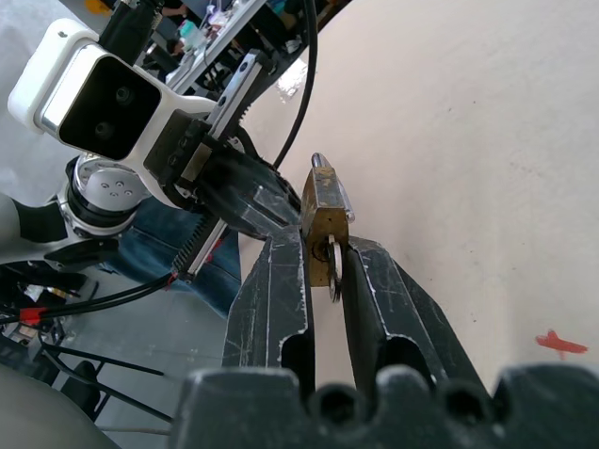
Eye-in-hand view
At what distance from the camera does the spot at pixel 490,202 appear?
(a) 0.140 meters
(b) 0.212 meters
b
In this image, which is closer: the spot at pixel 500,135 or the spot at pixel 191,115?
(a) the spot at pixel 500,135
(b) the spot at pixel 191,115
b
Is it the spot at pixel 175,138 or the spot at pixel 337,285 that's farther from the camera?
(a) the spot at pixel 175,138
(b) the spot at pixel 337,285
a
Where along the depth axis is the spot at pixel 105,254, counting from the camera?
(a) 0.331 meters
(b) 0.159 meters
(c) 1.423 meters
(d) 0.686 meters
a
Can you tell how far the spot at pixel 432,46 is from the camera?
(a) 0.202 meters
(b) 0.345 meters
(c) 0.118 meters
b
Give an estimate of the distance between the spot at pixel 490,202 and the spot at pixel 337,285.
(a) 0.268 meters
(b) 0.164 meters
b
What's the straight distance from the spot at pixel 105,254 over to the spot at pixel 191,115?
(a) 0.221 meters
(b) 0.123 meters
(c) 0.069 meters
a
